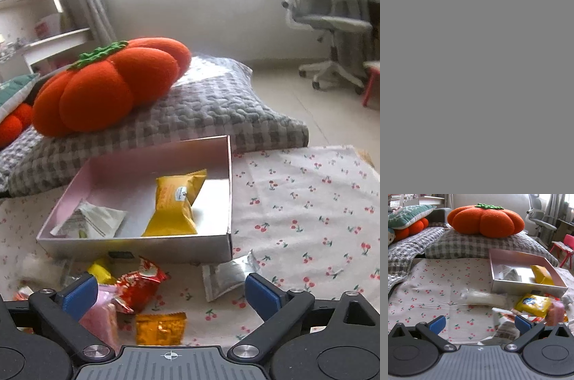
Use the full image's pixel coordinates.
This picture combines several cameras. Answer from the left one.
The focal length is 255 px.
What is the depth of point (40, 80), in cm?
75.7
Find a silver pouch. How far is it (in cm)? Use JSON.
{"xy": [226, 277], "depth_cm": 23.5}
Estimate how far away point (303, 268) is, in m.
0.234
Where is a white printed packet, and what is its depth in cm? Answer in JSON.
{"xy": [93, 221], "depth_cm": 32.1}
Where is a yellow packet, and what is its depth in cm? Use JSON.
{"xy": [175, 204], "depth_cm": 28.5}
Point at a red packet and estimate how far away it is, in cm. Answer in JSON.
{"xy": [140, 284], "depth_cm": 23.8}
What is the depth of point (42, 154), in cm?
48.5
